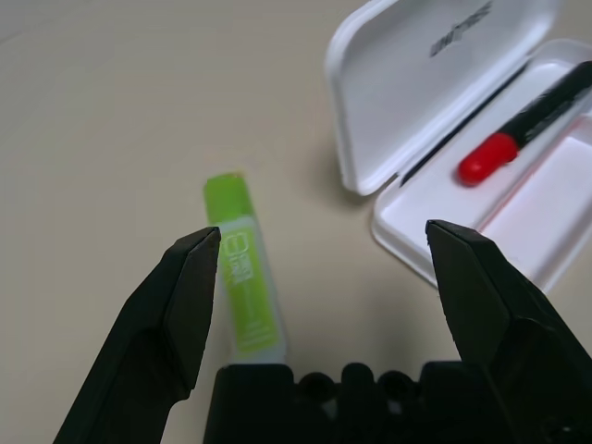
Input: Camera-to-highlighter at (240, 274) range? [centimeters] No need to be exact. Just the number.
Output: 18
Input: closer one? the point at (383, 419) / the point at (385, 241)
Output: point at (383, 419)
Input: Which is further off, the point at (434, 344) or the point at (327, 256)?
Output: point at (327, 256)
